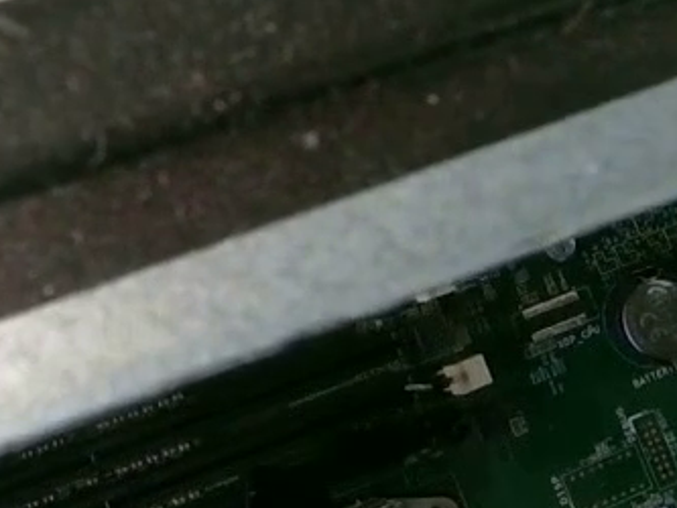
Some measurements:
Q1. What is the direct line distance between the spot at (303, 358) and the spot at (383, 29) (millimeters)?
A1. 151 mm.

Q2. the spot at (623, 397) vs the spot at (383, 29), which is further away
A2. The spot at (623, 397).

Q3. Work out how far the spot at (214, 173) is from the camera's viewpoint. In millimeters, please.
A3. 35 mm.

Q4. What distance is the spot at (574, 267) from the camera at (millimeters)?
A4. 203 mm.

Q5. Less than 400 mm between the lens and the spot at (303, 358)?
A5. Yes.

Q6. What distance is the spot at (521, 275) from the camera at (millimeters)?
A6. 199 mm.

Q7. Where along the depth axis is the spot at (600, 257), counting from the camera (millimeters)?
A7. 205 mm.

